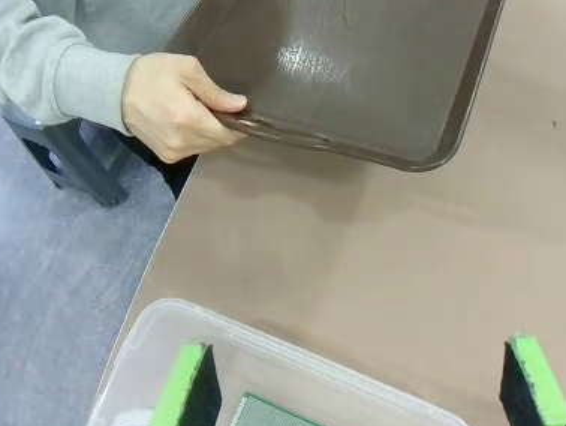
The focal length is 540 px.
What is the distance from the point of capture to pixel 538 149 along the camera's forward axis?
23.08 inches

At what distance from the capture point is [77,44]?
1.500 ft

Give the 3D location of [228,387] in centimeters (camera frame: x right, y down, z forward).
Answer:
(-6.1, 18.5, 55.5)

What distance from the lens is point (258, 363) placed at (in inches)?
21.98

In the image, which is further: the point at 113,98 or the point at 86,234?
the point at 86,234

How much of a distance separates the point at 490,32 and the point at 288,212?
30.1 centimetres

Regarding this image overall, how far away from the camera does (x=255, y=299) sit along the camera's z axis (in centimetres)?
58.5

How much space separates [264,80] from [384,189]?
0.201m

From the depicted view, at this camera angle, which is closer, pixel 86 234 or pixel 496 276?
pixel 496 276

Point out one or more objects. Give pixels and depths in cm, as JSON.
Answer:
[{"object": "box", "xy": [165, 342], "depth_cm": 53.1}]

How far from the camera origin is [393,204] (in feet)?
1.952

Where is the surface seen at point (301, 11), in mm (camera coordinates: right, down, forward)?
(15, -198, 509)

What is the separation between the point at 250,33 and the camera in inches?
20.29

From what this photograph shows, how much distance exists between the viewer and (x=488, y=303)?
1.754 ft

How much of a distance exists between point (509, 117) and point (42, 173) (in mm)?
1581

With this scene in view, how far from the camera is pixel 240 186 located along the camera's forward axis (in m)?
0.639

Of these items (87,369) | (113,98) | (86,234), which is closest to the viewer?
(113,98)
